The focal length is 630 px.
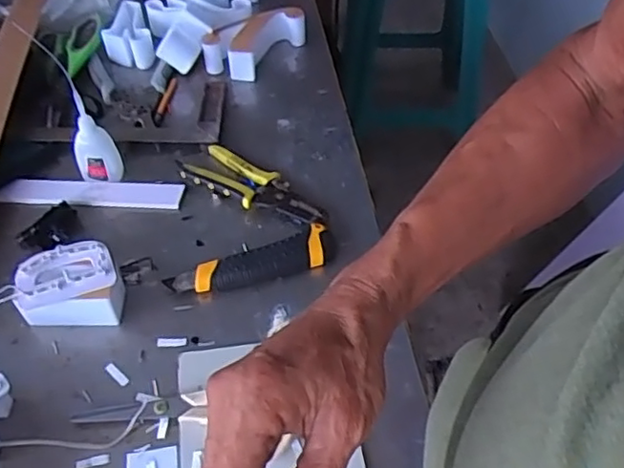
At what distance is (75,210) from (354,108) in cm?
137.6

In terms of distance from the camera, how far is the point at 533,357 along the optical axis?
30.7cm

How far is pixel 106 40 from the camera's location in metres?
0.79

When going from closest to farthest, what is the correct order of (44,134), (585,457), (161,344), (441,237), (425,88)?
1. (585,457)
2. (441,237)
3. (161,344)
4. (44,134)
5. (425,88)

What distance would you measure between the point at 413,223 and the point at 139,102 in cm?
50.0

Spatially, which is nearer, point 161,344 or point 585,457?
point 585,457

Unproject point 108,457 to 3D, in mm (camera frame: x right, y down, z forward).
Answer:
(-158, 174, 487)

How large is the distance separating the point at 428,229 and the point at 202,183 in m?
0.36

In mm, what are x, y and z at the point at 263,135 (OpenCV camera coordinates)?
(-55, -112, 713)

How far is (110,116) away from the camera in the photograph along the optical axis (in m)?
0.74

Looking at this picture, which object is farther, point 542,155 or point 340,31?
point 340,31

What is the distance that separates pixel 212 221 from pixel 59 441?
0.25 meters

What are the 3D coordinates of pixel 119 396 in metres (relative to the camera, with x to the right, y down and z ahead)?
(-0.159, 0.135, 0.520)

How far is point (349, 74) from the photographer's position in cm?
183.7

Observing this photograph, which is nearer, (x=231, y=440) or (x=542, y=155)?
(x=231, y=440)

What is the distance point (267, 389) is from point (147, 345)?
0.31 m

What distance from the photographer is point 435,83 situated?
2.04m

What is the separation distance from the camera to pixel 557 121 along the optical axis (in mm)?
375

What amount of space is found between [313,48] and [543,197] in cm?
53.8

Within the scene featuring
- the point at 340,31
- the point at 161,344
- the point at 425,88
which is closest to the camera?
the point at 161,344

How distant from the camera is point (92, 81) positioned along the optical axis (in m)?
0.76

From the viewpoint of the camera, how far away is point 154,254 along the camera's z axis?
608 millimetres

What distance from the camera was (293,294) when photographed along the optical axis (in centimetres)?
59.1
